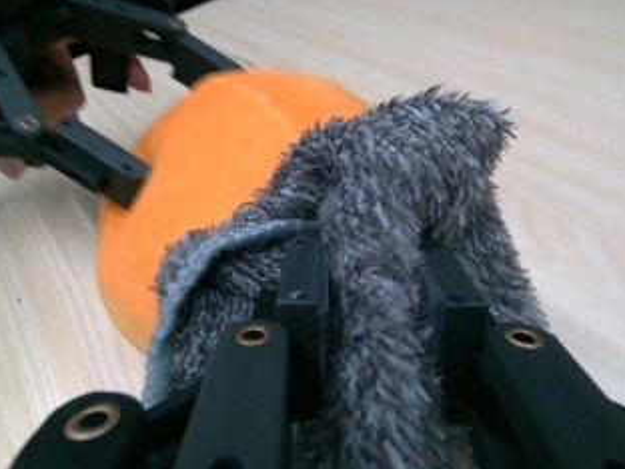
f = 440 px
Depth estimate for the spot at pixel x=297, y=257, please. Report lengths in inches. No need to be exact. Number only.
3
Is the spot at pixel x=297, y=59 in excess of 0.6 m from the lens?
no
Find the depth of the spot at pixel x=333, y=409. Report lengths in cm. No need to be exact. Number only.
7
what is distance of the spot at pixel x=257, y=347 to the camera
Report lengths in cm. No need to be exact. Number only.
6
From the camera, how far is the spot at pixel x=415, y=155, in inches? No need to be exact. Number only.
3
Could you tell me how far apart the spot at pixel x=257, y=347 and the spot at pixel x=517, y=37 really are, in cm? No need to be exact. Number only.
37
